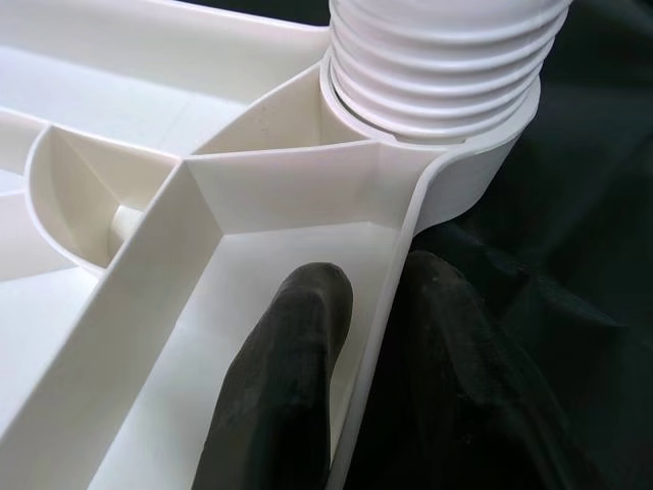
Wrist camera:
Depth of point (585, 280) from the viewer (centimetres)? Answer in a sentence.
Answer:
Point (585, 280) is at a depth of 11.5 cm.
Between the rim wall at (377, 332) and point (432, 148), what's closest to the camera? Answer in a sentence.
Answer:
Of the rim wall at (377, 332) and point (432, 148), the shallower in depth is the rim wall at (377, 332).
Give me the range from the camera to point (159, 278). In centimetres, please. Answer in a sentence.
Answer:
Seen from the camera, point (159, 278) lies at a depth of 12.1 cm.
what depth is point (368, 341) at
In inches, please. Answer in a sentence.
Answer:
In camera coordinates, point (368, 341) has a depth of 3.0 in.
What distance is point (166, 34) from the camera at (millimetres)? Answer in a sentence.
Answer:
From the viewpoint of this photo, point (166, 34) is 163 mm away.
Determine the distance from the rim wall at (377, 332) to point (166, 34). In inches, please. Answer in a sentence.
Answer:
The straight-line distance between the rim wall at (377, 332) and point (166, 34) is 6.0 in.
